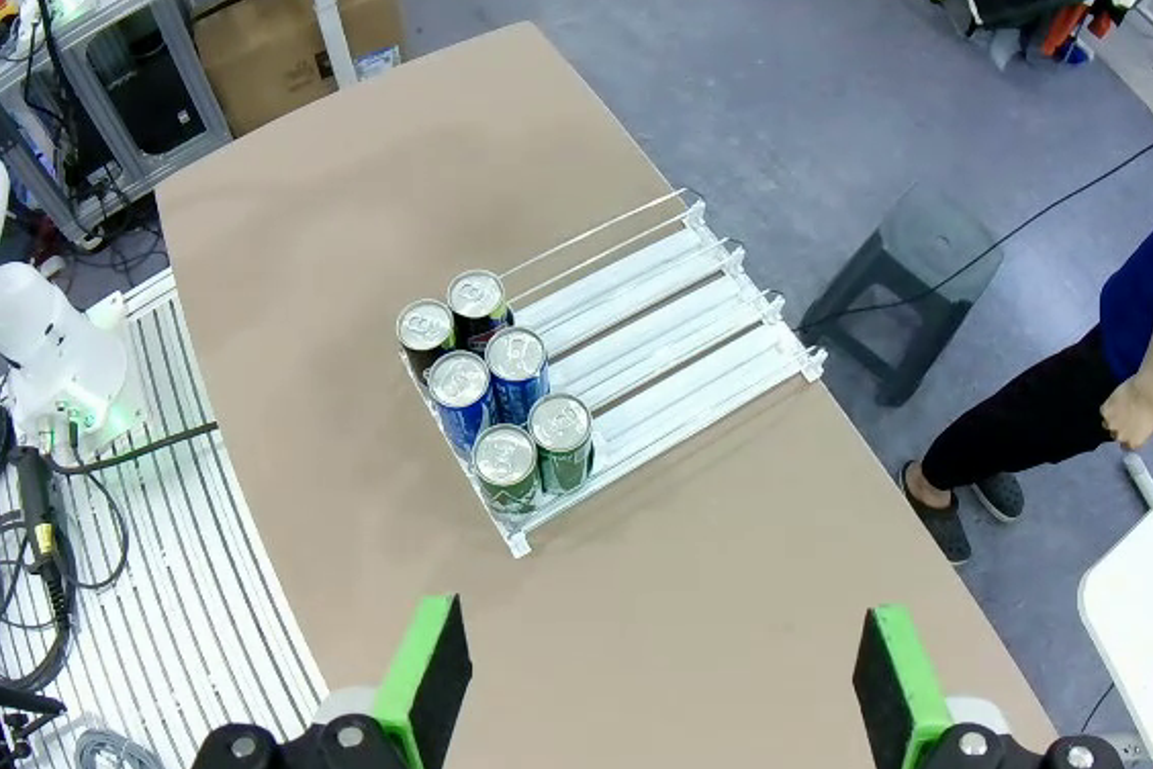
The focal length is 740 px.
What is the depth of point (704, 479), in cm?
72.9
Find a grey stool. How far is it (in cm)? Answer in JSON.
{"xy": [927, 236], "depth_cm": 148.0}
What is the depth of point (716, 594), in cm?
68.5
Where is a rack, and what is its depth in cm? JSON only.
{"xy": [663, 338], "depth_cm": 78.3}
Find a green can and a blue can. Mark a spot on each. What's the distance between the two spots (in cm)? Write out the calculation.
Green can: at (559, 416), depth ≈ 59.2 cm
Blue can: at (514, 354), depth ≈ 60.9 cm
Offset in the image plane ≈ 6.5 cm
Depth offset = 60.9 - 59.2 = 1.7 cm
Straight-line distance = sqrt(offset in the image plane^2 + depth offset^2) = sqrt(6.5^2 + 1.7^2) = 6.7 cm
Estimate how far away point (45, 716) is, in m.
0.60
